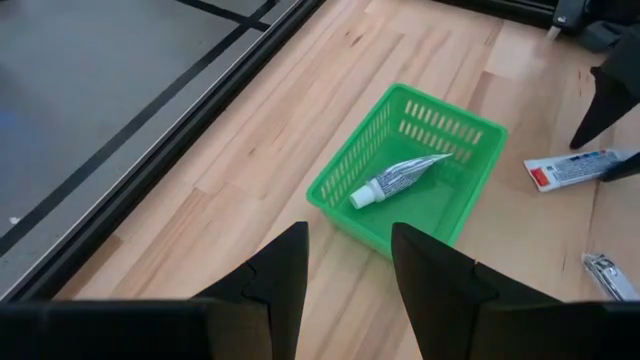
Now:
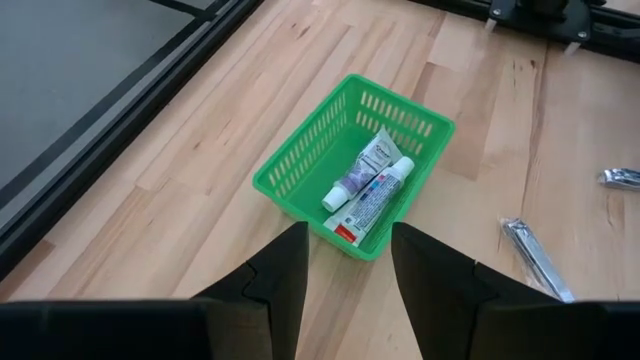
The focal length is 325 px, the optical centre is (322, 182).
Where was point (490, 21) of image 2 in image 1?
[553, 29]
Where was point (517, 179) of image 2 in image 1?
[583, 197]
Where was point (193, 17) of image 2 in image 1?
[238, 24]
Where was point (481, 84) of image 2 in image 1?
[542, 95]
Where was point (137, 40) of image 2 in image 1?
[186, 46]
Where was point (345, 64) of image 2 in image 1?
[398, 73]
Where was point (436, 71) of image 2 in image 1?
[493, 80]
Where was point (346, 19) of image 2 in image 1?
[399, 27]
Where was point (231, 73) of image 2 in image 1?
[285, 81]
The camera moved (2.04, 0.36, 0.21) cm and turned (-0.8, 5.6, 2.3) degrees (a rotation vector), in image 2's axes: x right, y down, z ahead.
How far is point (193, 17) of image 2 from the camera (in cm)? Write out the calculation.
Match in image 1: (238, 24)
Lens distortion: small
Without the rotation = (238, 24) rotated by (0.8, -5.6, -2.3) degrees = (196, 17)
Shift in x = 196 - 193 = 3 px, too small to triangulate
Depth by eye ≈ 181.8 cm
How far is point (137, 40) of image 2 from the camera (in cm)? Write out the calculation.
Match in image 1: (186, 46)
Lens distortion: small
Without the rotation = (186, 46) rotated by (0.8, -5.6, -2.3) degrees = (140, 40)
Shift in x = 140 - 137 = 3 px, too small to triangulate
Depth by eye ≈ 171.2 cm
